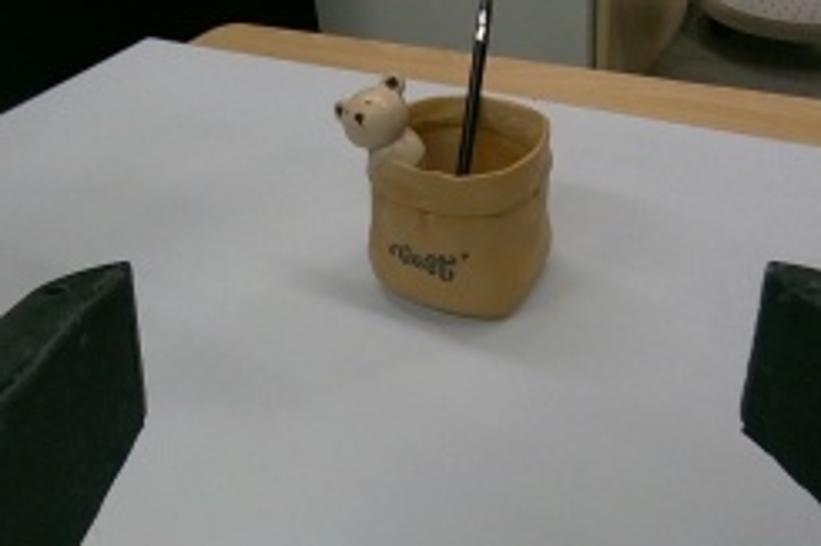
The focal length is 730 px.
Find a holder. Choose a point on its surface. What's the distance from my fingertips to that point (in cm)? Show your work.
Where the fingertips would meet: at (434, 293), depth ~ 11.2 cm
Holder: at (460, 209), depth ~ 28.8 cm
Forward = object depth - fingertip depth = 28.8 - 11.2 = 17.6 cm
Right of the fingertips ~ 2.4 cm
Down from the fingertips ~ -2.3 cm
Total distance = sqrt(forward**2 + right**2 + down**2) = sqrt(17.6**2 + 2.4**2 + (-2.3)**2) = 17.9 cm
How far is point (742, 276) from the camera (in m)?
0.32
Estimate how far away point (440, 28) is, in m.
1.70
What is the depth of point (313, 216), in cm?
41.3
